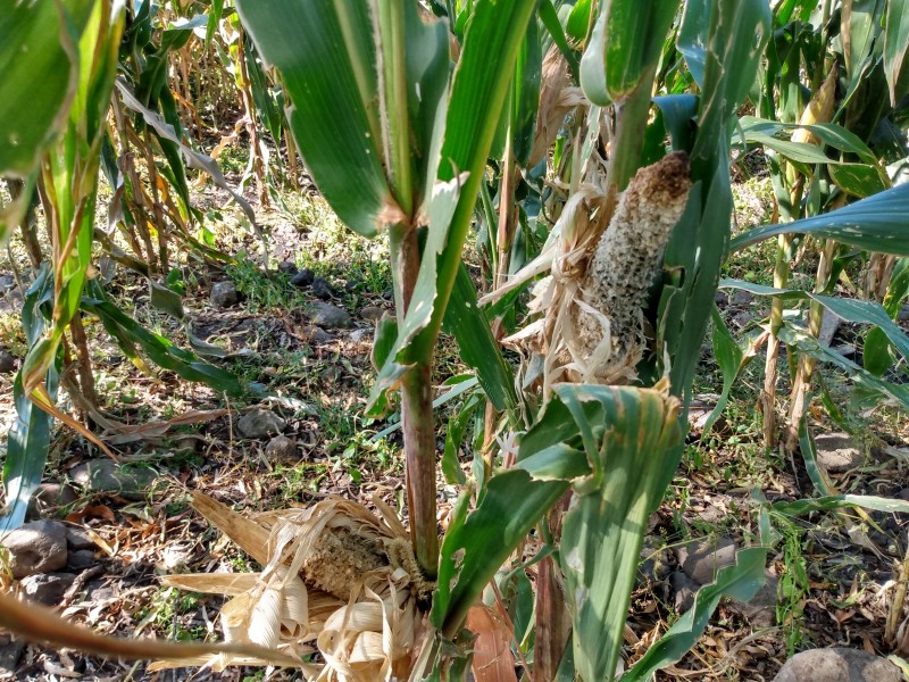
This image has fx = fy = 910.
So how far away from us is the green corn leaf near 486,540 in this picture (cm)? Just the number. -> 61
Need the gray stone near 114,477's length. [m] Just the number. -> 0.11
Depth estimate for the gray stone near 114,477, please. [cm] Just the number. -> 125
